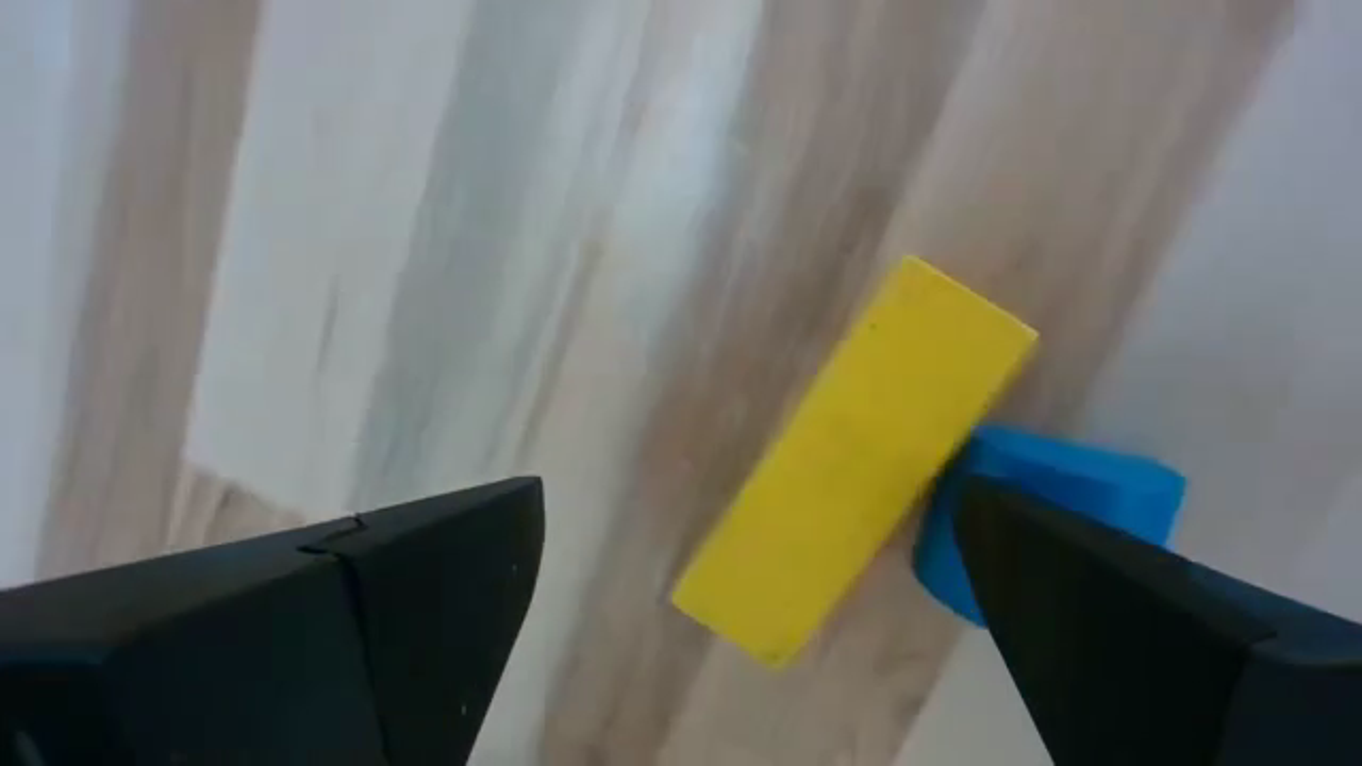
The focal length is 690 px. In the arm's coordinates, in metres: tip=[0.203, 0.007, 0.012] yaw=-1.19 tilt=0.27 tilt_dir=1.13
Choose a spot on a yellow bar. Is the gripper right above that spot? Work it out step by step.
Yellow bar: pixel (856, 460)
Going straight down, the gripper lands at: (760, 483)
Gap right in the picture ≈ 0.017 m
Gap up in the picture ≈ 0.005 m
Picture right, in the arm's axes = (cos(yaw), sin(yaw)) = (cos(-1.19), sin(-1.19)) = (0.372, -0.928)
Picture up, in the arm's axes = (-sin(yaw), cos(yaw)) = (0.928, 0.372)
Move = gap right · picture right + gap up · picture up = 0.017 · (0.372, -0.928) + 0.005 · (0.928, 0.372) = (0.011, -0.014) m
Goal = tip + move = (0.203, 0.007) + (0.011, -0.014) = (0.214, -0.007) m
Distance to move = √(0.011² + (-0.014)²) = 0.018 m
Lined up (within 0.02 m)? 0.018 < 0.02, so yes
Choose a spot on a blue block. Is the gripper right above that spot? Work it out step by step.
Blue block: pixel (1105, 488)
Going straight down, the gripper lands at: (760, 483)
Gap right in the picture ≈ 0.055 m
Gap up in the picture ≈ 0.004 m
Picture right, in the arm's axes = (cos(yaw), sin(yaw)) = (cos(-1.19), sin(-1.19)) = (0.372, -0.928)
Picture up, in the arm's axes = (-sin(yaw), cos(yaw)) = (0.928, 0.372)
Move = gap right · picture right + gap up · picture up = 0.055 · (0.372, -0.928) + 0.004 · (0.928, 0.372) = (0.024, -0.050) m
Goal = tip + move = (0.203, 0.007) + (0.024, -0.050) = (0.227, -0.043) m
Distance to move = √(0.024² + (-0.050)²) = 0.055 m
Lined up (within 0.02 m)? 0.055 ≥ 0.02, so no
